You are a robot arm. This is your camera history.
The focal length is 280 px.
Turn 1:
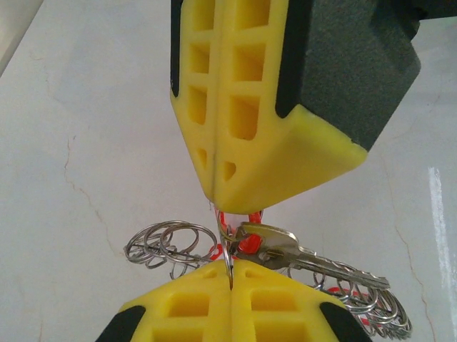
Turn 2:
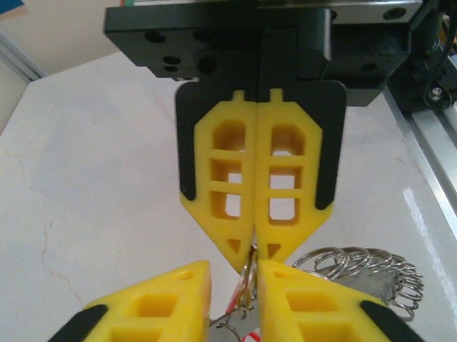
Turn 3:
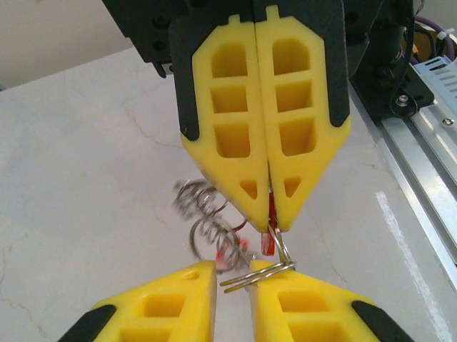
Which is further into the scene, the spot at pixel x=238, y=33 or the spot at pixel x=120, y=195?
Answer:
The spot at pixel x=120, y=195.
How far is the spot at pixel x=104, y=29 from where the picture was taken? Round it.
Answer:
It's 0.62 meters away.
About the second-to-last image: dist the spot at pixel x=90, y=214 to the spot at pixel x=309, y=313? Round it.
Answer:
It's about 0.39 meters.
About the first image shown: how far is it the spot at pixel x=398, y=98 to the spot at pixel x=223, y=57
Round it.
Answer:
Around 0.05 meters.
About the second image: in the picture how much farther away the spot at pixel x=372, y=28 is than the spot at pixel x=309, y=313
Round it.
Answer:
Approximately 0.04 meters.
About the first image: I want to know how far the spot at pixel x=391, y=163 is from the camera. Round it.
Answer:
Approximately 0.26 meters.
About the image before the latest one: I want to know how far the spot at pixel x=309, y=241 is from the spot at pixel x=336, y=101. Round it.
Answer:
I'd say 0.22 meters.
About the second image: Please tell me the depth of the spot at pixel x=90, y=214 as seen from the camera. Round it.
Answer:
I'd estimate 0.39 meters.
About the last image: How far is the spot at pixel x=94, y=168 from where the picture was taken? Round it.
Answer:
0.42 meters.
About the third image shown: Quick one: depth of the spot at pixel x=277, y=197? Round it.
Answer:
Somewhere near 0.09 meters.
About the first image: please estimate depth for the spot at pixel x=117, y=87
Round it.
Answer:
Around 0.41 meters.
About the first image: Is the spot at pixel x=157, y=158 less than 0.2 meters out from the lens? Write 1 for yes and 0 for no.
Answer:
0
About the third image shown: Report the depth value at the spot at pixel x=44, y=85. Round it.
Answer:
About 0.60 meters.
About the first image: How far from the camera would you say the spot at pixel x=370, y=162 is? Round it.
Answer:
Close to 0.27 meters.
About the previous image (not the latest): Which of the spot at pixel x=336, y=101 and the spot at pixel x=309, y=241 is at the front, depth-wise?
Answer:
Going with the spot at pixel x=336, y=101.
